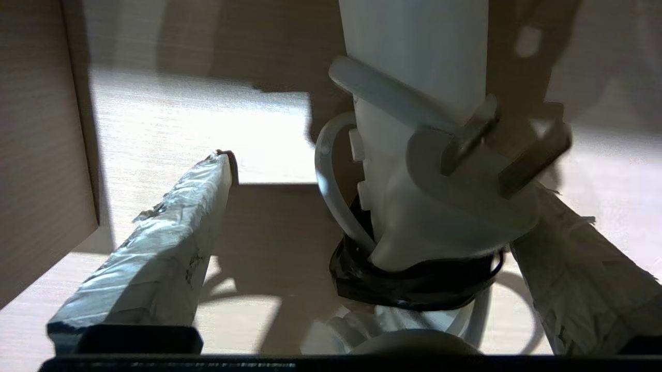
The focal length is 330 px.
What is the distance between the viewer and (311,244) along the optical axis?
0.612 ft

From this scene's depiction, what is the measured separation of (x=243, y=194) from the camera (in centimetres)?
17.6

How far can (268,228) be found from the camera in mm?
183

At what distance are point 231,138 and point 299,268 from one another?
0.267 feet

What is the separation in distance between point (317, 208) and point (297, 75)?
69mm

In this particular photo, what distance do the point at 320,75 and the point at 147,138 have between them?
3.47 inches

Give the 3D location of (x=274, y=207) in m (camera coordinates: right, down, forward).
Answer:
(-0.031, 0.011, 0.180)

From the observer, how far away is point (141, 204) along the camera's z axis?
16.9 cm

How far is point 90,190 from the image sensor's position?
16.9 cm

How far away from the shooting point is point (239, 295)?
19.2 cm

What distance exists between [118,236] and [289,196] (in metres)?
0.094

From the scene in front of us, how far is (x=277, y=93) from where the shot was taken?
0.525ft

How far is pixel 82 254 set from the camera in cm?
17.8

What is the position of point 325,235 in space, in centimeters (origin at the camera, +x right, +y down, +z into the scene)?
(-0.4, 2.7, 18.5)

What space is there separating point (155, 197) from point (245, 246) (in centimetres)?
5.3

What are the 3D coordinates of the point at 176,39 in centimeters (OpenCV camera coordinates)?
(-6.9, -6.5, 14.7)

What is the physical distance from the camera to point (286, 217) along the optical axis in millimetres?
182

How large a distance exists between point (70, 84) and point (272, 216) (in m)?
0.112
